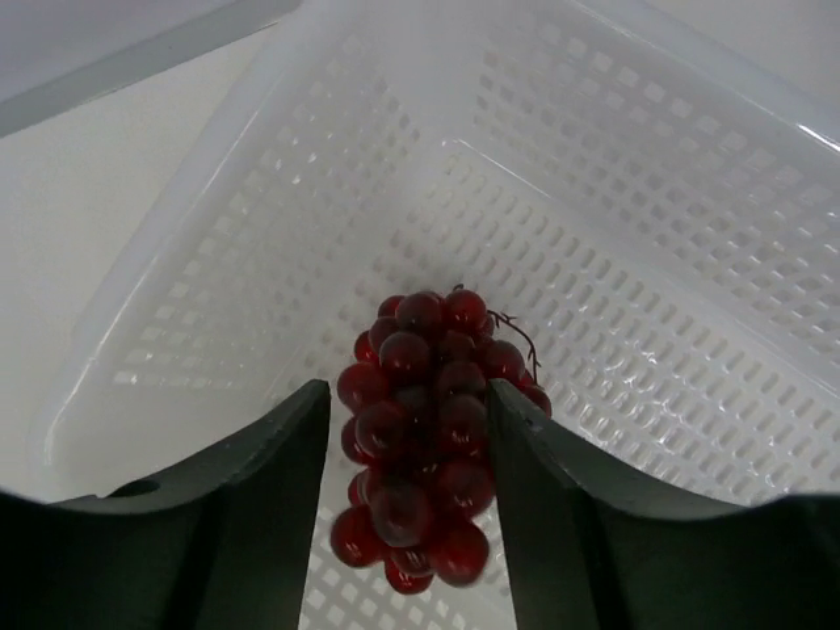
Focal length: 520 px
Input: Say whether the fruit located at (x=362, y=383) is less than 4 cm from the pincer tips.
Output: No.
